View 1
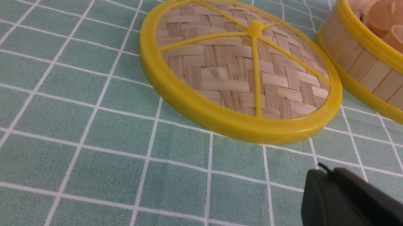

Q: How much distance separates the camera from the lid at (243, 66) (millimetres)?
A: 298 millimetres
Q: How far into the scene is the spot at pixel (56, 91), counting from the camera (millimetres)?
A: 255 millimetres
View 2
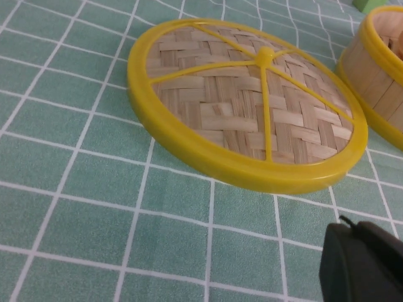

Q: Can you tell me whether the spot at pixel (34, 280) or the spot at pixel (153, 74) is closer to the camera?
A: the spot at pixel (34, 280)
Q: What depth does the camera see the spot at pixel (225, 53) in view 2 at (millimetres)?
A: 338 millimetres
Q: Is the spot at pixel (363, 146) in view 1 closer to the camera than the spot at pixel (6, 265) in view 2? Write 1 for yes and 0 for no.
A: 0
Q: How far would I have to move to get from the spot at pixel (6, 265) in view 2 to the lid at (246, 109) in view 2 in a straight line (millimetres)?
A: 191 millimetres
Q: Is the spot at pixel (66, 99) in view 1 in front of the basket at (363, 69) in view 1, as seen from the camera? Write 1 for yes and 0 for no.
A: 1
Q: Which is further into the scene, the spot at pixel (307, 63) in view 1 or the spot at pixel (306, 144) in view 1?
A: the spot at pixel (307, 63) in view 1
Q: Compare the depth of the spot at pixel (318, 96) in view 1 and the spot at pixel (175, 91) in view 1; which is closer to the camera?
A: the spot at pixel (175, 91) in view 1
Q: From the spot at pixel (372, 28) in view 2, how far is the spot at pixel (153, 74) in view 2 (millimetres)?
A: 227 millimetres
